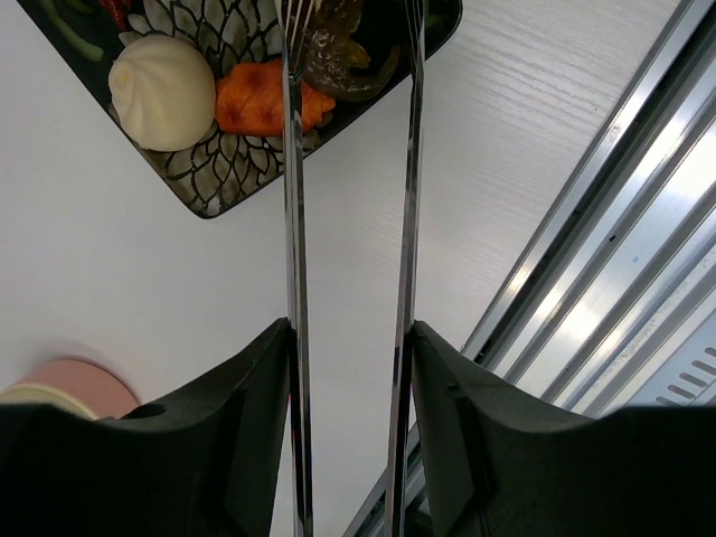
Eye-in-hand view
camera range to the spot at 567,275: 10.4 inches
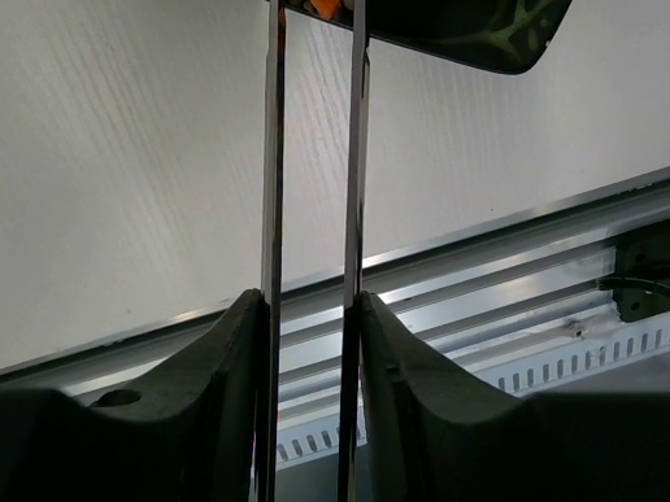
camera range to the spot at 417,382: 3.3 inches
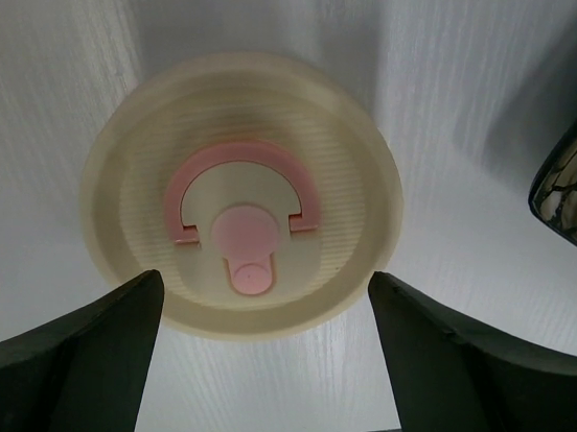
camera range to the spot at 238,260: 6.0 inches
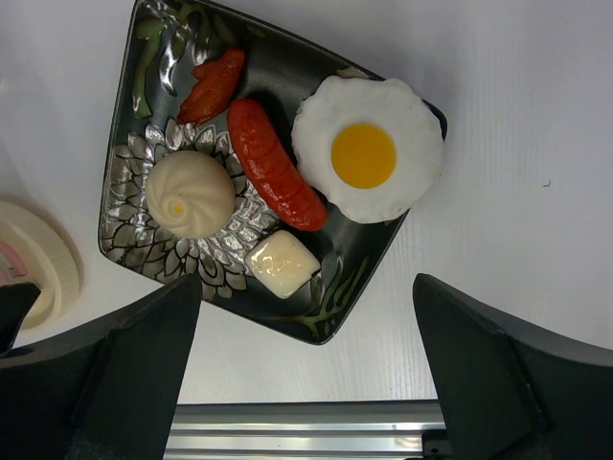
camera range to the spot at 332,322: 10.9 inches
